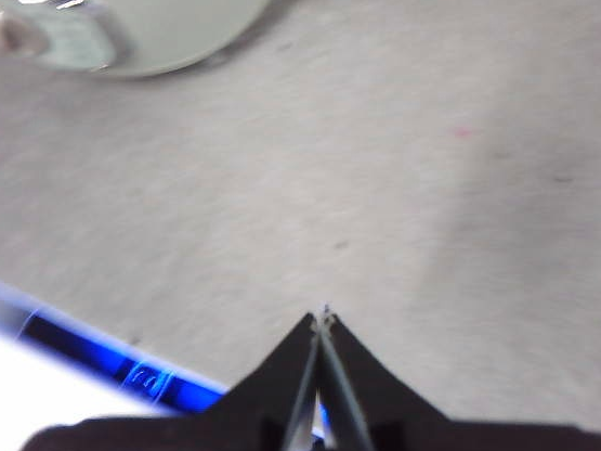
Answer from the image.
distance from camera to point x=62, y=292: 36 cm
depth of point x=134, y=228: 37 cm
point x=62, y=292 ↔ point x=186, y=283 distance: 9 cm
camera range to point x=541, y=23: 41 cm
